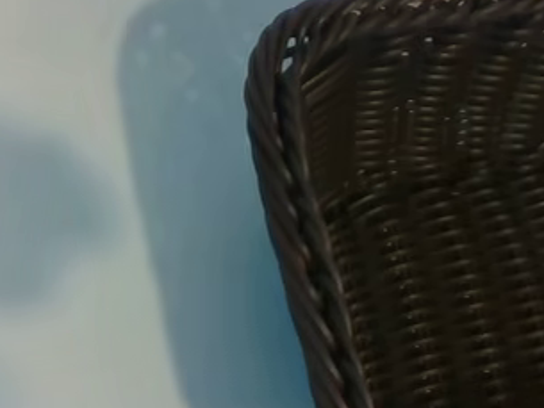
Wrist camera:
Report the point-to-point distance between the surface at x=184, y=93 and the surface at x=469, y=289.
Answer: 133 mm
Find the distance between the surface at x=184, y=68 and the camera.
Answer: 366 mm
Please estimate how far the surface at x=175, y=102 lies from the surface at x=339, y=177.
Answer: 71 mm
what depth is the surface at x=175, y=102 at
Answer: 362 mm
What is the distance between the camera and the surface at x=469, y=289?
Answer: 345 mm
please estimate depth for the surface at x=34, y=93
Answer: 352 mm
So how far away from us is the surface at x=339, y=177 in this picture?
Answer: 343 mm
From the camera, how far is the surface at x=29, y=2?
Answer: 363 mm
